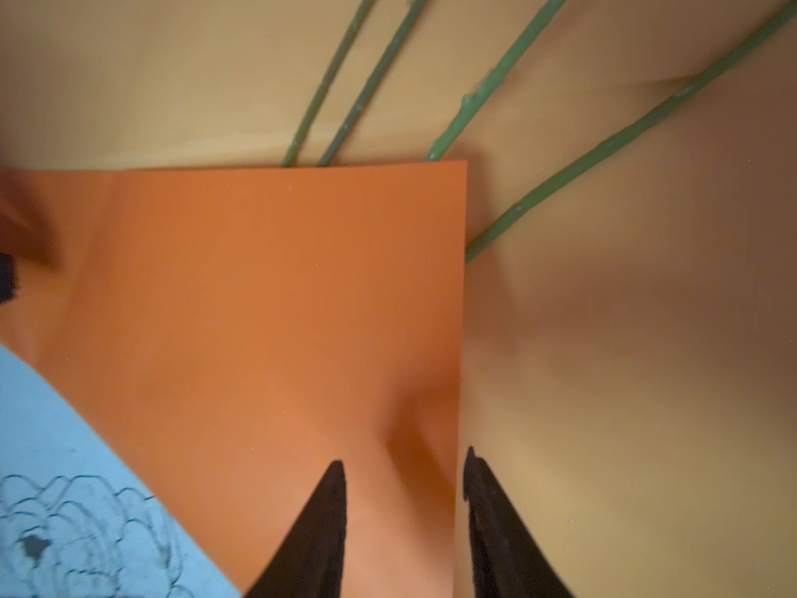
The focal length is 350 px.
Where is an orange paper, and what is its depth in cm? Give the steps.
Pixel: (235, 312)
Edges: (194, 171), (196, 542)
Apparent span = √((196 − 194)² + (542 − 171)²) = 371 px
Physical span ≈ 15.8 cm
Depth = focal length × physical span / apparent span = 350 × 15.8 / 371 = 14.9 cm
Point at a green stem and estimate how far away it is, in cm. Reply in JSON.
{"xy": [627, 134], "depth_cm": 13.5}
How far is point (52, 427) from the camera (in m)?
0.163
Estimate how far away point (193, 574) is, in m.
0.167
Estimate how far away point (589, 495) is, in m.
0.152
